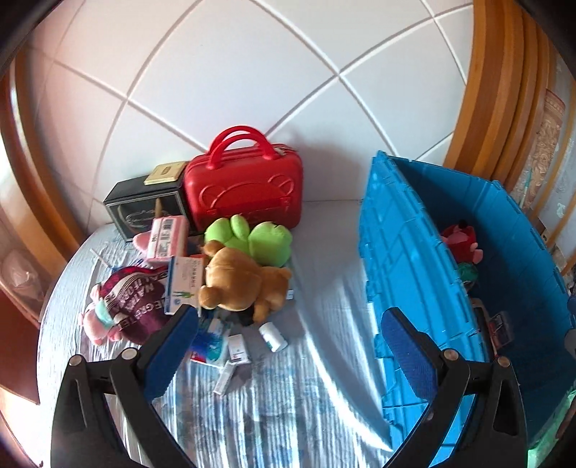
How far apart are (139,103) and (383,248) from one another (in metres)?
0.703

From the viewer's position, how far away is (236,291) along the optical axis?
0.375 meters

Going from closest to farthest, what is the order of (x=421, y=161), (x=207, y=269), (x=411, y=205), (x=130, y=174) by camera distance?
(x=411, y=205) → (x=207, y=269) → (x=130, y=174) → (x=421, y=161)

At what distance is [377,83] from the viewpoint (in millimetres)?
466

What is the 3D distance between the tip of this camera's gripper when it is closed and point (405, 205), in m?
0.248

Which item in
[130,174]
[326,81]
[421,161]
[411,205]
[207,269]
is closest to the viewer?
[411,205]

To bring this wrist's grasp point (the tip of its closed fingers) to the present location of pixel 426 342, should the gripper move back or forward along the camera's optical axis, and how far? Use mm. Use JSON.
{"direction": "back", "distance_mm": 57}

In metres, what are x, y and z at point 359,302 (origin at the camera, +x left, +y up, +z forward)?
(-0.171, -0.140, 0.496)

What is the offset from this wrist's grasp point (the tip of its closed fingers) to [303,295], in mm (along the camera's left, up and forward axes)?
(-38, -87, 376)

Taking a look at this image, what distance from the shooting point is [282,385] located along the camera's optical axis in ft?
1.213

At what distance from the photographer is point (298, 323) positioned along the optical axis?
45.8 cm

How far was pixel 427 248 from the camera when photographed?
0.762ft

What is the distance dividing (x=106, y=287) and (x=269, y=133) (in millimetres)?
577

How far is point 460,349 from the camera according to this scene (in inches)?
5.78

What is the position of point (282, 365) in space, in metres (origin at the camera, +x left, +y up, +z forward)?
(0.010, -0.246, 0.399)

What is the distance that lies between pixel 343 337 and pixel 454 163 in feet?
2.144

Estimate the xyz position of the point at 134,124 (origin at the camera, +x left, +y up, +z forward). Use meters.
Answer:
(0.445, 0.346, 0.465)

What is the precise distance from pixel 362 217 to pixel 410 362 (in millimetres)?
443

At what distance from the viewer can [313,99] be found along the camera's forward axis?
503mm

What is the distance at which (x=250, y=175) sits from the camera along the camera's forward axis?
0.478m

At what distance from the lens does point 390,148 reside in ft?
2.055

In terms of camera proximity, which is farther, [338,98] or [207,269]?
[338,98]

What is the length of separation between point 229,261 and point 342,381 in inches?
12.79

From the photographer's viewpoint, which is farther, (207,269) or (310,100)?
(310,100)

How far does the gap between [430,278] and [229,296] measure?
310 millimetres

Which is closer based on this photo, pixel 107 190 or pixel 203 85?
pixel 203 85

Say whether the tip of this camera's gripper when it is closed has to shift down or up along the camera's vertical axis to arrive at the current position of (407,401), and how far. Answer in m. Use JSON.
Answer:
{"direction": "down", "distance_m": 0.205}
